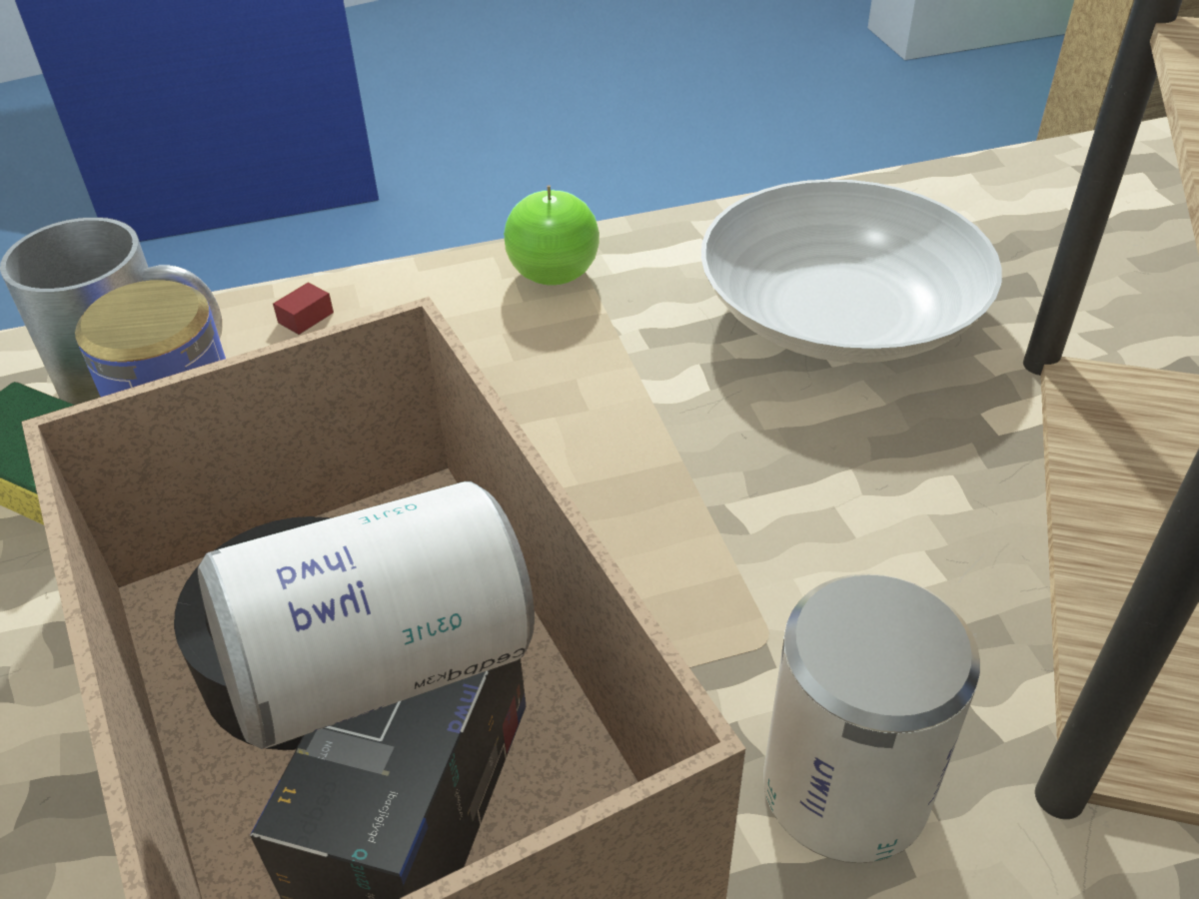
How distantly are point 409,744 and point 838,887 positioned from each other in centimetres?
19.2

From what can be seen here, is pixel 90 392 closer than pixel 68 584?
No

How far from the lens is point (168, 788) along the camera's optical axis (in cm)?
49.6

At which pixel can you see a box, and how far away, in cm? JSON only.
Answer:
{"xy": [391, 792], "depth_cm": 42.2}

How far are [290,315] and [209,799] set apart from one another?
1.135 feet

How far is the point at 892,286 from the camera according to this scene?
77.4 centimetres

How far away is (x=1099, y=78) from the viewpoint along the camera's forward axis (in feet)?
6.921

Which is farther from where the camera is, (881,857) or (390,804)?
(881,857)

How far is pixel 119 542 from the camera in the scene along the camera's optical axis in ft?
1.894

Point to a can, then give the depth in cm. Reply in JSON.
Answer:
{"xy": [866, 714], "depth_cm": 40.8}

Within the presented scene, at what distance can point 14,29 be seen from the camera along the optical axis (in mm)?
2666

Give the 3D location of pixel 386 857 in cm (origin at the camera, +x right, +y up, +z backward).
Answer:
(-7.7, -14.7, -40.4)

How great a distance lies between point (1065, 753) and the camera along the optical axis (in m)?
0.469

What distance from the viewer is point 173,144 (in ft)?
6.864

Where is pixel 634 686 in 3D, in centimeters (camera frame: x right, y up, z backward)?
(1.5, -9.7, -46.0)

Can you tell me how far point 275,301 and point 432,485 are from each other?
22.7 centimetres

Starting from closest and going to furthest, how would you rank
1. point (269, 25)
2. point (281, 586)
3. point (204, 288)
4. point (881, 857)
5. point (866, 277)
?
1. point (281, 586)
2. point (881, 857)
3. point (204, 288)
4. point (866, 277)
5. point (269, 25)

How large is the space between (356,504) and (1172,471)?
461mm

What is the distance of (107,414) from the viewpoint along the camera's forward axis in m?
0.528
